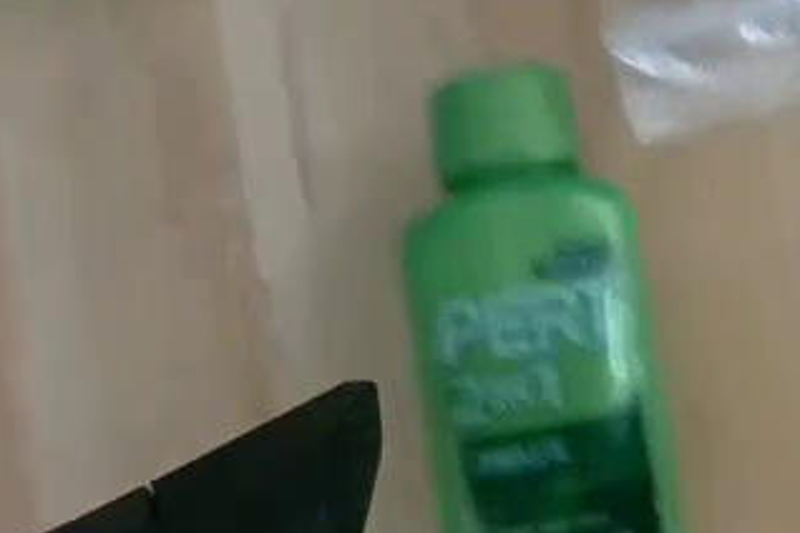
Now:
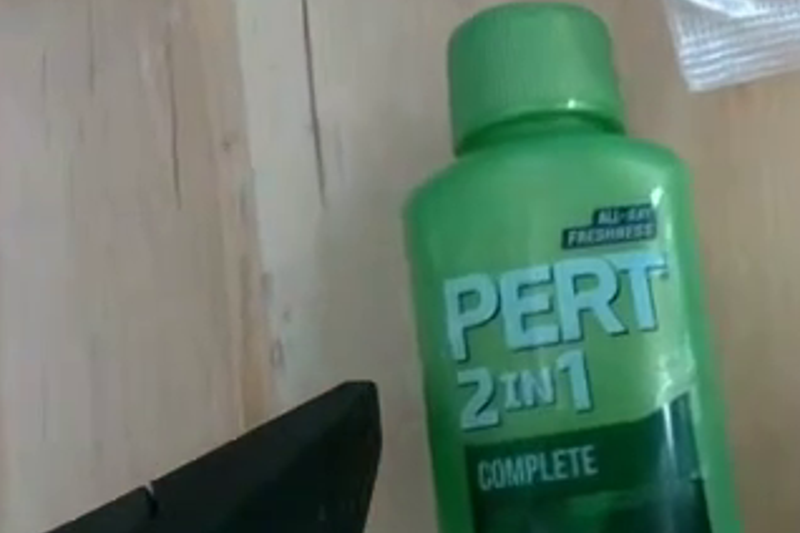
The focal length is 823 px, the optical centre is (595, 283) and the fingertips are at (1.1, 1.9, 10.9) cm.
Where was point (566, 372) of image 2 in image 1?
[539, 377]
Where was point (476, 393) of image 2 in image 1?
[467, 394]
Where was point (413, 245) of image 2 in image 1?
[410, 272]
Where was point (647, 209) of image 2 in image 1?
[603, 244]
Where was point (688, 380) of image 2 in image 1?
[637, 383]
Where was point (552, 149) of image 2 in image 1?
[525, 195]
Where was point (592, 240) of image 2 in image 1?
[558, 270]
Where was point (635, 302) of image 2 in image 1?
[594, 322]
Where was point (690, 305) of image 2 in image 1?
[638, 321]
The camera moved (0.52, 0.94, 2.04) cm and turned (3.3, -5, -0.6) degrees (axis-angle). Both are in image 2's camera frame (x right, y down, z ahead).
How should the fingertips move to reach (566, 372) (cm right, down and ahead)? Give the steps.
Same point in image 1: (539, 377)
Lens distortion: small
With the camera's turn undone = (539, 377) rotated by (-3.3, 5, 0.6) degrees = (610, 425)
Shift in y = 425 − 372 = 53 px
Pixels from centre = 425 − 283 = 142 px
Depth = (focal length × move down − pixels from centre × move ahead) / shift = (823 × 0.94 − 142 × 2.04) / 53 = (773.62 − 289.68) / 53 = 483.94 / 53 = 9.1 cm
Right of the camera = (x − centre x) × depth / focal length = (566 − 595) × 9.1 / 823 = -0.3 cm
Down from the camera = (y − centre y) × depth / focal length = (372 − 283) × 9.1 / 823 = 1.0 cm
From the fingertips = (right, down, depth) − fingertips = (-0.3, 1.0, 9.1) − (1.1, 1.9, 10.9) = (-1.4, -0.9, -1.8) cm
Is that point where the fingertips would close? maybe
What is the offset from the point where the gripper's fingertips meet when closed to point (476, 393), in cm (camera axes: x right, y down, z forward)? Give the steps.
Same point in image 1: (467, 394)
Lens distortion: small
With the camera's turn undone = (467, 394) rotated by (-3.3, 5, 0.6) degrees = (538, 440)
Shift in x = 538 − 476 = 62 px
Pixels from centre = 538 − 595 = -57 px
Depth = (focal length × move right − pixels from centre × move ahead) / shift = (823 × 0.52 − (-57) × 2.04) / 62 = (427.96 − (-116.28)) / 62 = 544.24 / 62 = 8.8 cm
Right of the camera = (x − centre x) × depth / focal length = (476 − 595) × 8.8 / 823 = -1.3 cm
Down from the camera = (y − centre y) × depth / focal length = (393 − 283) × 8.8 / 823 = 1.2 cm
From the fingertips = (right, down, depth) − fingertips = (-1.3, 1.2, 8.8) − (1.1, 1.9, 10.9) = (-2.4, -0.7, -2.1) cm
Is that point where the fingertips would close? maybe
